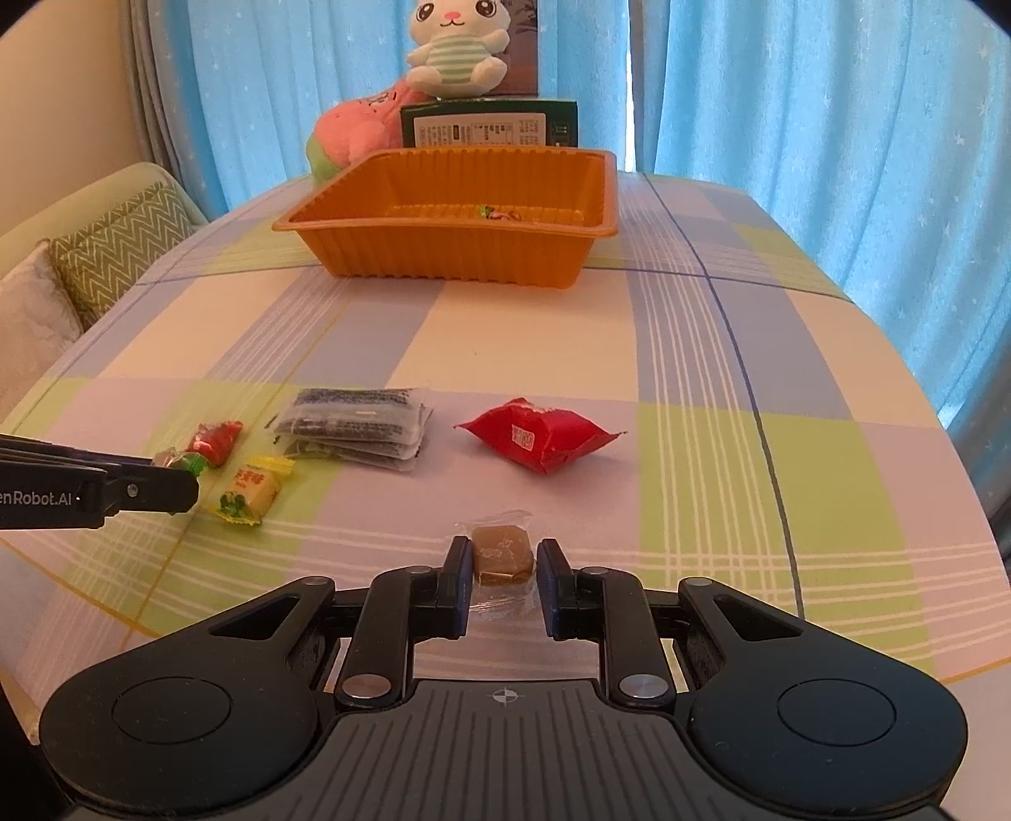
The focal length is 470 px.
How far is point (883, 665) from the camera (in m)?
0.049
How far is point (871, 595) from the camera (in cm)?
16.1
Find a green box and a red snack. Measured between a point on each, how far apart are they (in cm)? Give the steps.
Green box: pixel (486, 120), depth ~ 44.3 cm
Red snack: pixel (528, 434), depth ~ 20.9 cm
Gap across the image ~ 35.3 cm
Depth gap = 44.3 - 20.9 = 23.4 cm
Distance = sqrt(gap across the image**2 + depth gap**2) = sqrt(35.3**2 + 23.4**2) = 42.4 cm
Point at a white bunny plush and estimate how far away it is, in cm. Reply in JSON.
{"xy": [458, 35], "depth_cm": 39.5}
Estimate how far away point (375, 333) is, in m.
0.313
